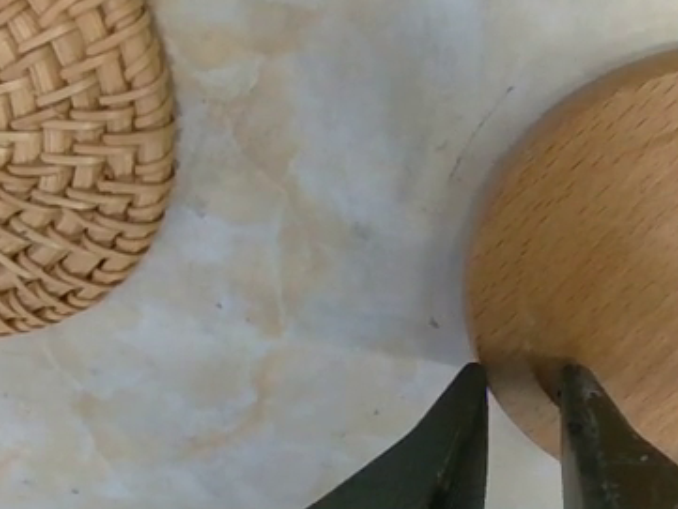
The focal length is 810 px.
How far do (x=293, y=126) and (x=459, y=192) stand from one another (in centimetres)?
2.9

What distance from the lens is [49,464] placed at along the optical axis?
0.624ft

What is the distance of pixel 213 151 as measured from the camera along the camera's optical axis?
0.145 metres

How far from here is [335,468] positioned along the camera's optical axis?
0.174m

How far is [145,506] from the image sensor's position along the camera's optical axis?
0.626ft

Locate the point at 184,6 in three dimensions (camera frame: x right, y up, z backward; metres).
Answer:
(-0.023, 0.038, -0.135)

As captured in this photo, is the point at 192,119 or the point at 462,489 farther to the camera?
the point at 192,119

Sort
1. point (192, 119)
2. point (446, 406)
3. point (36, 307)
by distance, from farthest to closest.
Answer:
point (36, 307) > point (192, 119) > point (446, 406)

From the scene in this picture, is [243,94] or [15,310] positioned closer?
[243,94]

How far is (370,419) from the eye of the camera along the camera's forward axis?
0.166 meters

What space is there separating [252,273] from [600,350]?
65 millimetres

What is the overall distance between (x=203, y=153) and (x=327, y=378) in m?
0.049

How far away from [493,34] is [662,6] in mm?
26

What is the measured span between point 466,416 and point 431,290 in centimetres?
3.7

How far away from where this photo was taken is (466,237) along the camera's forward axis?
14.2cm

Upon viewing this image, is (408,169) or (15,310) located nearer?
(408,169)

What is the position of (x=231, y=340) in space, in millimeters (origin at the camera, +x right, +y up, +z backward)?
(-20, -17, -164)

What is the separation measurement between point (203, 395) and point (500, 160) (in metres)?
0.078

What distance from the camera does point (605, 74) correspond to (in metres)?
0.123

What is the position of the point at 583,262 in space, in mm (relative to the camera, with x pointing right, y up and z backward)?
(41, -1, -133)

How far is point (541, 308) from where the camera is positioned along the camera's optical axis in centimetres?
13.9

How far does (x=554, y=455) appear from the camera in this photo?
152 millimetres

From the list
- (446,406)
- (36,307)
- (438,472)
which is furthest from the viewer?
(36,307)
